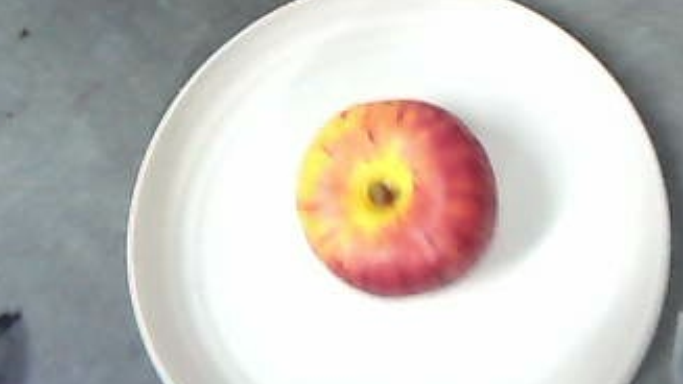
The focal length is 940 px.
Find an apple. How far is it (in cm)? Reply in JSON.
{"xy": [395, 182], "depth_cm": 31.4}
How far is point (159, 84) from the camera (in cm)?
40.6
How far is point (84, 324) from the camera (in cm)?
37.9
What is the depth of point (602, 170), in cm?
35.5
